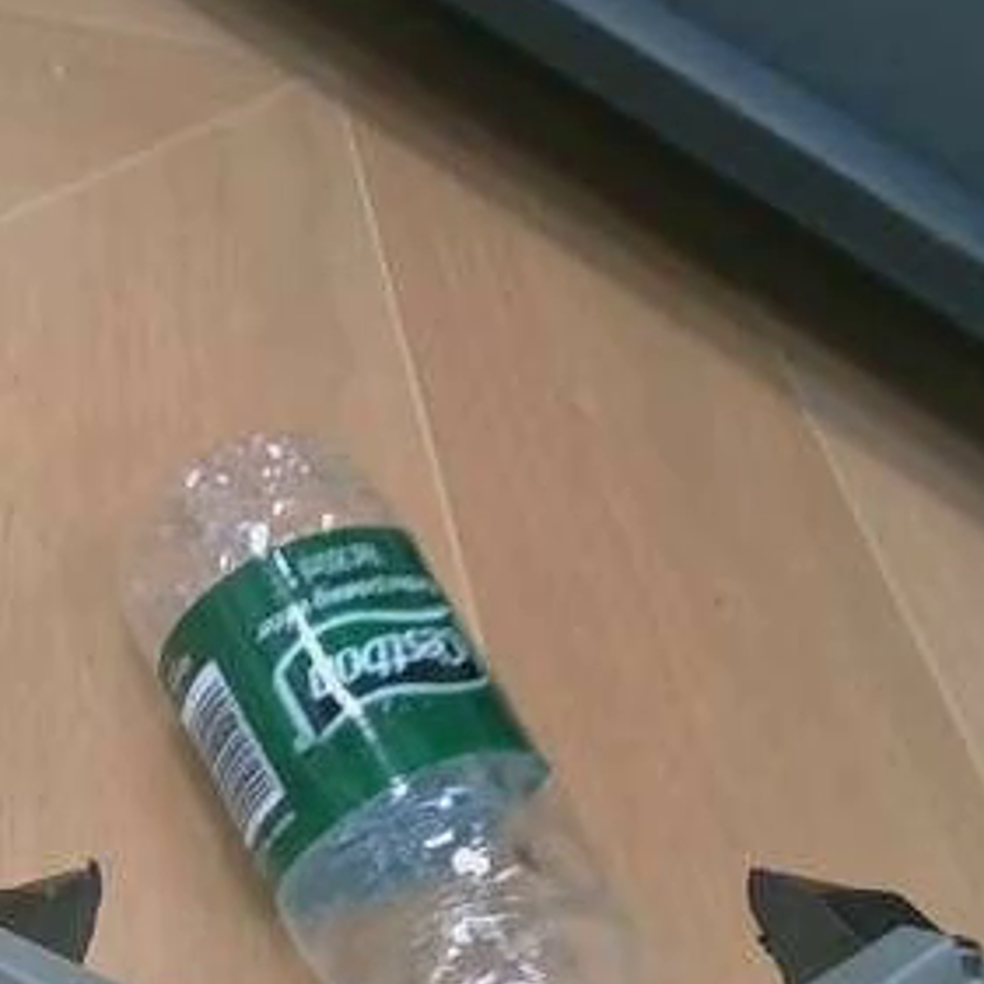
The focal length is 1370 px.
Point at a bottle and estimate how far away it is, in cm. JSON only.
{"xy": [383, 782], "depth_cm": 24.6}
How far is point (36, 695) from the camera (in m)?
0.29
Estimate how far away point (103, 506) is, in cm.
32.9
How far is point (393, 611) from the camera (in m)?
0.26
